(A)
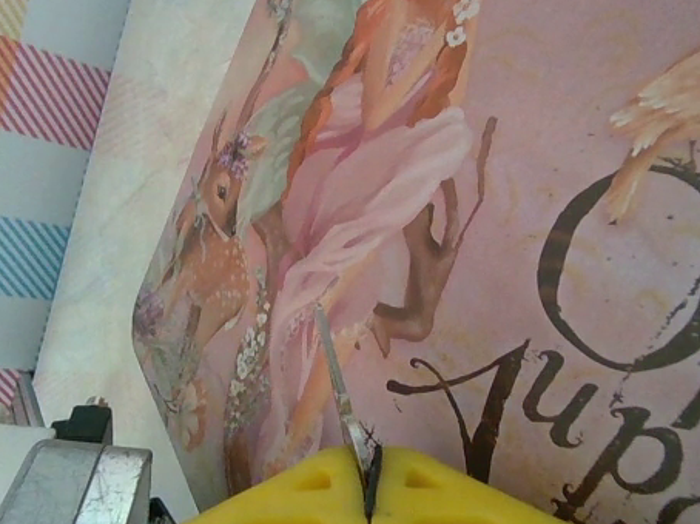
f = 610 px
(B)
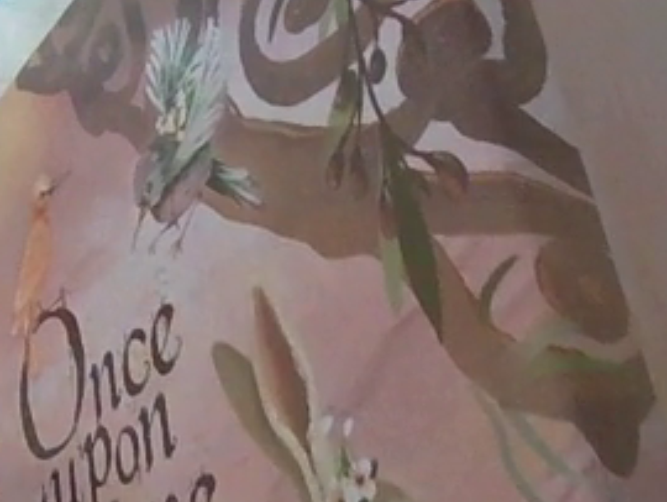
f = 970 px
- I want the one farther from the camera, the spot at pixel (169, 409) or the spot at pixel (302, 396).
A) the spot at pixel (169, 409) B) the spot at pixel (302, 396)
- A)
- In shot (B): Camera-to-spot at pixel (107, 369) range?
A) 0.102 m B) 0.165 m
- B)
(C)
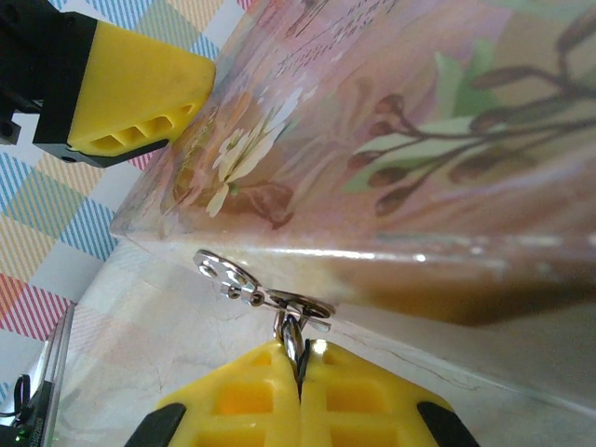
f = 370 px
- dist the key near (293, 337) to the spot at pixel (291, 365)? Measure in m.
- 0.008 m
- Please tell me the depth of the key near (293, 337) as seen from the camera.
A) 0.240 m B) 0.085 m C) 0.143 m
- B)
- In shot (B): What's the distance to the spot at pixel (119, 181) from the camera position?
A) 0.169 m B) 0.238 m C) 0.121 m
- A)
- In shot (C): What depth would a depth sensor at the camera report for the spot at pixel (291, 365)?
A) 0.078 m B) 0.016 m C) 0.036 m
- A)
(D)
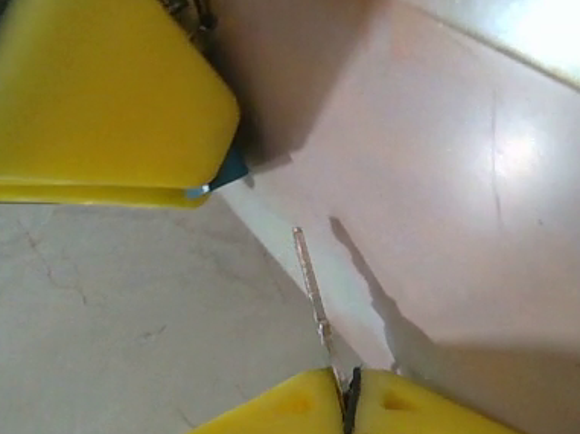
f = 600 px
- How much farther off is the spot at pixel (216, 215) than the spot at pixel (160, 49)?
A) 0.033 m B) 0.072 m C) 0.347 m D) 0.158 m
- D)
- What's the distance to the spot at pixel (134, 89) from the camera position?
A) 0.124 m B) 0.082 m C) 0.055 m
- B)
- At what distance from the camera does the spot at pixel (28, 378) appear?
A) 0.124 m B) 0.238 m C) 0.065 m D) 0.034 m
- B)
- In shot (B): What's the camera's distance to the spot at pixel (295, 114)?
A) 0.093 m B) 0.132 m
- B)
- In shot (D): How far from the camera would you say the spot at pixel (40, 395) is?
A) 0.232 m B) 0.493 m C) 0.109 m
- A)
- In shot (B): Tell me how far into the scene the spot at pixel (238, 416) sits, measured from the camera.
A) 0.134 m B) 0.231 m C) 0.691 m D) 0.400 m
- A)
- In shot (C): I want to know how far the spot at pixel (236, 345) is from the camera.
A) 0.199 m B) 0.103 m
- A)
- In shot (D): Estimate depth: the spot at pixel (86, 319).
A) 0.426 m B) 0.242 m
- B)
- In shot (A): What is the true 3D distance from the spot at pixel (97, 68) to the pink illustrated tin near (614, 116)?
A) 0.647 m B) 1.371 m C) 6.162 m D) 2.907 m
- A)
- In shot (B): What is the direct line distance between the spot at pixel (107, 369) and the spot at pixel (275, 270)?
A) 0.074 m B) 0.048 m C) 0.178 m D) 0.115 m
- B)
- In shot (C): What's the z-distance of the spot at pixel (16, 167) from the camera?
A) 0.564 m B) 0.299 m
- A)
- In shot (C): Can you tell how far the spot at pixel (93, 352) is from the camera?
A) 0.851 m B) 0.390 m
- B)
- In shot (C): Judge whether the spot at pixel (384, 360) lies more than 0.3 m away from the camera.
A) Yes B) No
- B)
